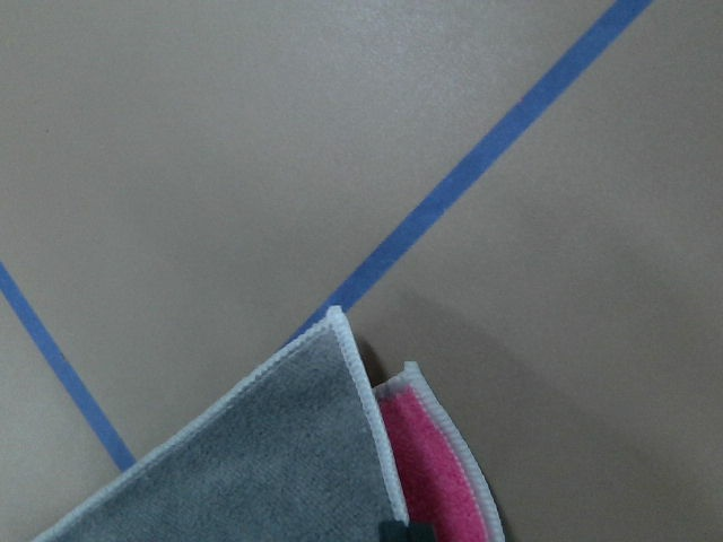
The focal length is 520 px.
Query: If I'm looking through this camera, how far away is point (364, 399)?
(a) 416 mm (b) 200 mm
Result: (b)
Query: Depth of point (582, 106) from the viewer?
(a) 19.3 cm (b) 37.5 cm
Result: (a)
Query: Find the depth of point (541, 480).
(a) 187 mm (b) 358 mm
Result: (a)
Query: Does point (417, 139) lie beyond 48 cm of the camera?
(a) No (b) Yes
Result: (a)
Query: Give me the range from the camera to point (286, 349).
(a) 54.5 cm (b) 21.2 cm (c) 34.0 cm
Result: (b)
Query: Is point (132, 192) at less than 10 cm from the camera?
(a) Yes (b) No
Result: (b)
